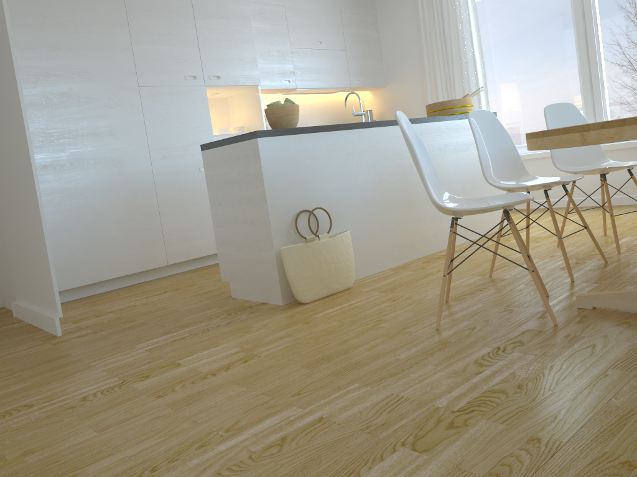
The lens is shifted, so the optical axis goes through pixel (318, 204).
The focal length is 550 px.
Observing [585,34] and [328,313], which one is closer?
[328,313]

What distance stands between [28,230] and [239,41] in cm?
263

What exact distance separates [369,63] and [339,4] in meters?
0.75

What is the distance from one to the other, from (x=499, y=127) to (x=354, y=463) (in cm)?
231

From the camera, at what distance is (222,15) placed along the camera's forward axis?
492 cm

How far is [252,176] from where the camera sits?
300cm

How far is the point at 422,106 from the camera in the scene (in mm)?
6274

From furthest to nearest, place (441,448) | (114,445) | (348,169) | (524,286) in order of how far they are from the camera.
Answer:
(348,169) → (524,286) → (114,445) → (441,448)

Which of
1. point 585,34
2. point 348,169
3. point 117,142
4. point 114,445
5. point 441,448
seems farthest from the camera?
point 585,34

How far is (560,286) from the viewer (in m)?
2.57

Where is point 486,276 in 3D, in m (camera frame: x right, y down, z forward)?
(0.91, 0.39, 2.97)

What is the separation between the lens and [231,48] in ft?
16.3

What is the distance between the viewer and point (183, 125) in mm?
4618

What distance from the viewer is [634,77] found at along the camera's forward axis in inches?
185

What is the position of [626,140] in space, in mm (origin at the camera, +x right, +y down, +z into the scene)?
(901, -187, 1613)

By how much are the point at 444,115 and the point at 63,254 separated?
9.60 ft

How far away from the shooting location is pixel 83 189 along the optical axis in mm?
4057

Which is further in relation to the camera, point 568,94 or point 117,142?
point 568,94

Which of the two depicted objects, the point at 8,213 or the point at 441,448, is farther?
the point at 8,213

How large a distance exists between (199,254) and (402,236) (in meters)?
1.88

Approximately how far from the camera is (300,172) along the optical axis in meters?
3.10

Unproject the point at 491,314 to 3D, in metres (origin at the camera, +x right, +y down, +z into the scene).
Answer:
(0.72, 0.46, 2.30)

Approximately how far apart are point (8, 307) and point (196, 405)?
2.97m
